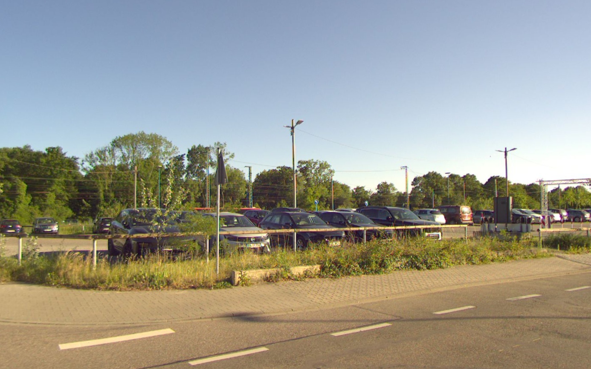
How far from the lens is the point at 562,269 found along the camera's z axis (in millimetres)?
11111

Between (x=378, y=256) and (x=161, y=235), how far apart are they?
19.3ft

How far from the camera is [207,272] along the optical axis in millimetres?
8856

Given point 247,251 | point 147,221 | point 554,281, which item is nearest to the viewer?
point 554,281

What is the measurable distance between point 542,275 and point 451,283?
2.67 metres

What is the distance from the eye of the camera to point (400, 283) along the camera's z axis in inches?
342

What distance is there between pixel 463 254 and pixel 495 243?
2432mm

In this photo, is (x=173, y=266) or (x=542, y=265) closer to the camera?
(x=173, y=266)

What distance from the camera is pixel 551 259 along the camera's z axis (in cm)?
1306

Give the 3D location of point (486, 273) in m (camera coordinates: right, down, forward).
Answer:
(4.42, 2.00, 10.14)

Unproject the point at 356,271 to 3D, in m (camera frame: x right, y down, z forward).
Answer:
(1.44, 2.00, 10.13)

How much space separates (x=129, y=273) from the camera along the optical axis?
9.14 meters

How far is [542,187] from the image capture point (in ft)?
105

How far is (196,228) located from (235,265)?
258 cm

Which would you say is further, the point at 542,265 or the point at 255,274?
the point at 542,265

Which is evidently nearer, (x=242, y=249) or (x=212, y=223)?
(x=212, y=223)

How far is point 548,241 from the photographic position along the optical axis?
18.7 metres

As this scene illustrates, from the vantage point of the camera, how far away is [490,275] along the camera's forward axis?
1005 centimetres

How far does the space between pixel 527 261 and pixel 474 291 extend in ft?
18.2

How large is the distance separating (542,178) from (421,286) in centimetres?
2814

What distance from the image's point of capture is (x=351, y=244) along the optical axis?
43.0ft

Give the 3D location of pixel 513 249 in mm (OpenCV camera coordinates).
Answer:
(7181, 2101, 14498)

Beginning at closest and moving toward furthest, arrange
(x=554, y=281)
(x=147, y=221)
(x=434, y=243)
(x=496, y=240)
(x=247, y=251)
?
1. (x=554, y=281)
2. (x=147, y=221)
3. (x=247, y=251)
4. (x=434, y=243)
5. (x=496, y=240)
